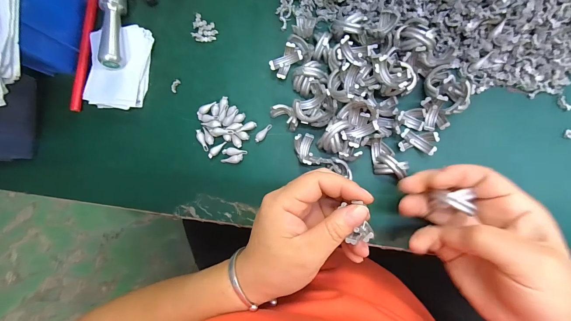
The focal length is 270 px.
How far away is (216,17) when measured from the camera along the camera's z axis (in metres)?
0.276

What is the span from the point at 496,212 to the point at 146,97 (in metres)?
0.323

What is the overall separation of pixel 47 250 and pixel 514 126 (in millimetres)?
1652

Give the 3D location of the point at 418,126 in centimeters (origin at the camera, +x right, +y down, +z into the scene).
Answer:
(12.0, -3.1, 24.2)

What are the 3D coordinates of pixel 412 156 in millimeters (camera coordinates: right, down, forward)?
(116, -3, 246)

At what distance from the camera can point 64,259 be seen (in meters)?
1.185

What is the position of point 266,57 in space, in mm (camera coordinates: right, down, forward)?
(-19, -104, 272)

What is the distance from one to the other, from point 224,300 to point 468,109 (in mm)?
264

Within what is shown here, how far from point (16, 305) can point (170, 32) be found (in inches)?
65.93

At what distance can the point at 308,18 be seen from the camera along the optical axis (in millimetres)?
261

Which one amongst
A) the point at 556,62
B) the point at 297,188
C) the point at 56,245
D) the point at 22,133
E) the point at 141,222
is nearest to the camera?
the point at 297,188

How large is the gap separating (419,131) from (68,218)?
56.05 inches

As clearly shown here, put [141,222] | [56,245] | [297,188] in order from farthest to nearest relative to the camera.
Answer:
[56,245]
[141,222]
[297,188]

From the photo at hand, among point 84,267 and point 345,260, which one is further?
point 84,267

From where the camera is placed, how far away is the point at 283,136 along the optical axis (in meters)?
0.260

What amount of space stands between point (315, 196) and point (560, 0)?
0.247 meters

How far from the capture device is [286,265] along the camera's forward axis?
18.8 cm

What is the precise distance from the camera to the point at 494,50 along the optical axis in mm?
229

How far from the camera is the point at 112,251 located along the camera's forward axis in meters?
1.126

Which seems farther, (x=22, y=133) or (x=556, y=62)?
(x=22, y=133)

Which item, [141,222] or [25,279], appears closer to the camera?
[141,222]

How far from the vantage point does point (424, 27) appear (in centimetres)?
23.2

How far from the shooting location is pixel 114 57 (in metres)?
0.263
